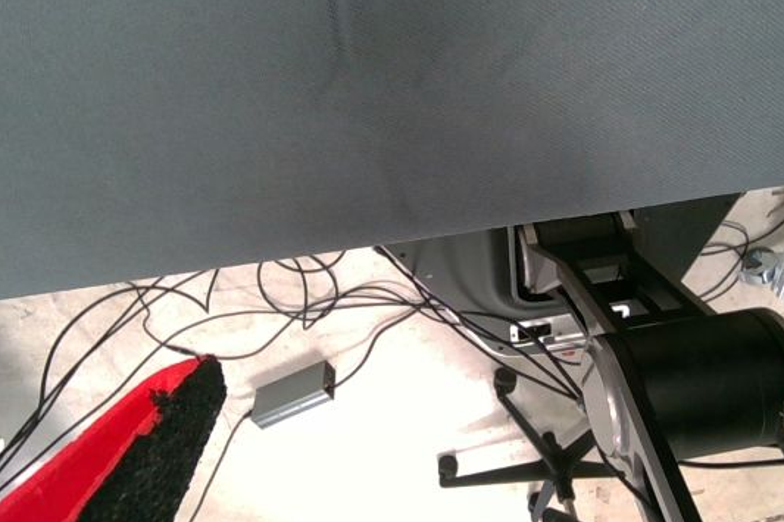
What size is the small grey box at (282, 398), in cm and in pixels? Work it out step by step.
True size ≈ 22.1 cm
Opposite edges: (252, 412), (335, 376)
Size in the image = √((335 − 252)² + (412 − 376)²) = 90 px
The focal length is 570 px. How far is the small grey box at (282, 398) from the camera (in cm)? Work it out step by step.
Distance from the camera = focal length × true size ÷ size in the image = 570 × 22.1 ÷ 90 = 140.0 cm
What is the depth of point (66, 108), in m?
0.160
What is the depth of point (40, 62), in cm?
15.2
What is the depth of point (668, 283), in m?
0.660
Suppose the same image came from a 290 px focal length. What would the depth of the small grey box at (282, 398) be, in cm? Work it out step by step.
Distance from the camera = focal length × true size ÷ size in the image = 290 × 22.1 ÷ 90 = 71.2 cm
